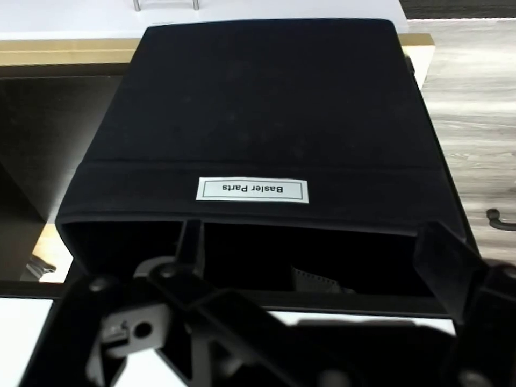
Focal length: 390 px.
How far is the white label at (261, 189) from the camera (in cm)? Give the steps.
Actual size: about 8.9 cm
Opposite edges: (198, 188), (307, 191)
Apparent size = sqrt((307 - 198)^2 + (191 - 188)^2) = 109 px
Depth = focal length * actual size / apparent size = 390 * 8.9 / 109 = 31.8 cm
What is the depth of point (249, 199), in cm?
31.1
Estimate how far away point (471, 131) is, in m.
1.78
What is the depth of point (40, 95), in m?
0.64
